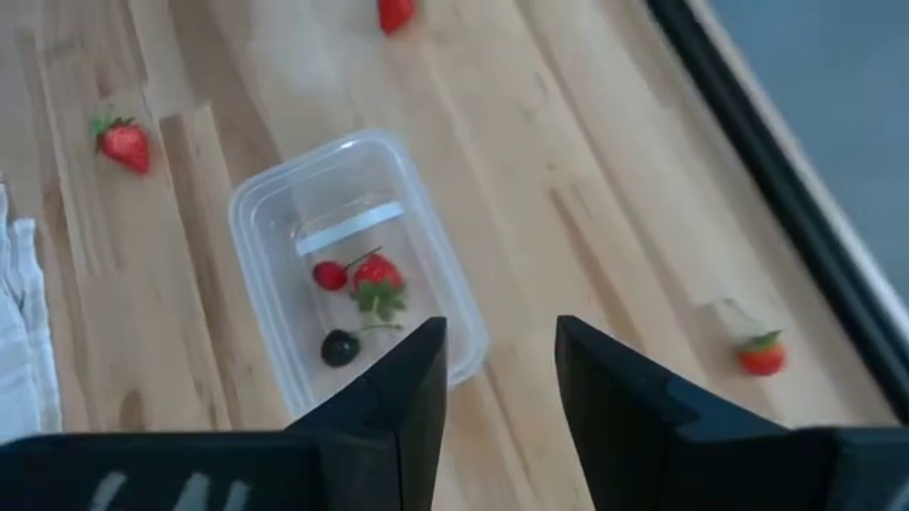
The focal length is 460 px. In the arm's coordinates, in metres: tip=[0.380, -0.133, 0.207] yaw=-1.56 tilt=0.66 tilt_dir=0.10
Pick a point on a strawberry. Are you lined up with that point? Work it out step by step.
Strawberry: pixel (374, 273)
Going straight down, the gripper lands at: (502, 375)
Offset right in the image: about -0.083 m
Offset up in the image: about 0.064 m
Image right, in the arm's axes = (cos(yaw), sin(yaw)) = (cos(-1.56), sin(-1.56)) = (0.011, -1.000)
Image up, in the arm's axes = (-sin(yaw), cos(yaw)) = (1.000, 0.011)
Move = offset right * image right + offset up * image up = -0.083 * (0.011, -1.000) + 0.064 * (1.000, 0.011) = (0.063, 0.084) m
Target = tip + move = (0.380, -0.133) + (0.063, 0.084) = (0.443, -0.049) m
Distance to move = sqrt(0.063^2 + 0.084^2) = 0.105 m
Lined up (within 0.02 m)? 0.105 >= 0.02, so no
